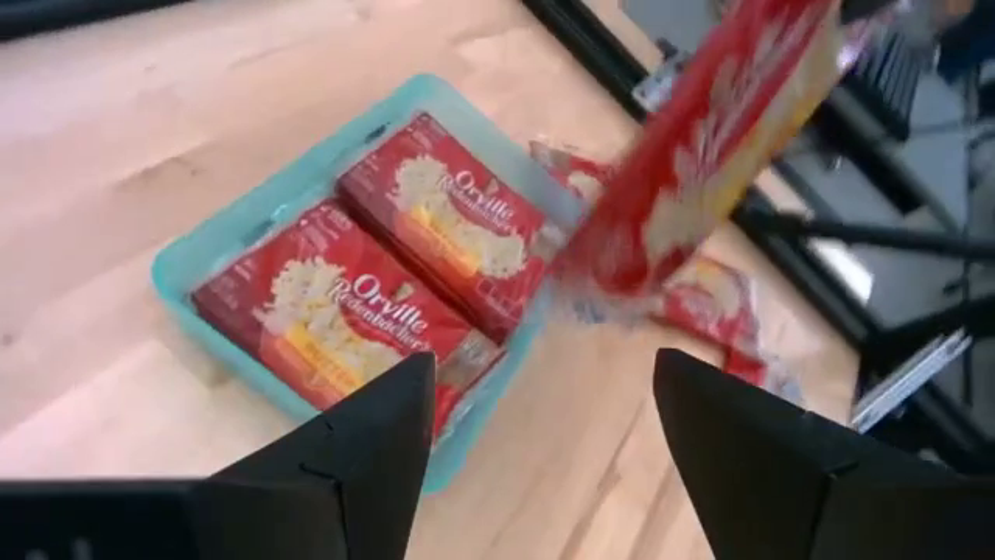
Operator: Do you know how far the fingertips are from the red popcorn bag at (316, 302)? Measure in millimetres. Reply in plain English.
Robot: Right now, the red popcorn bag at (316, 302) is 222mm from the gripper tips.
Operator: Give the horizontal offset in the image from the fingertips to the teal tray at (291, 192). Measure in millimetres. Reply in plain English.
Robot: The side offset from the fingertips to the teal tray works out to 141mm left.
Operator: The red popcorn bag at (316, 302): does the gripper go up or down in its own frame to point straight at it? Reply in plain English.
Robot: In the tool frame, pointing straight at the red popcorn bag at (316, 302) requires the gripper to move down.
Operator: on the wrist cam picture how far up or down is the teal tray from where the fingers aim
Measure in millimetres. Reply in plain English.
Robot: Relative to where the jaws point in the wrist view, the teal tray is 4mm up.
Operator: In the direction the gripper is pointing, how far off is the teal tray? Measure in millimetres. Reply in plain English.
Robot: Projected onto the approach axis, the distance from the fingertips to the teal tray comes to 213mm.
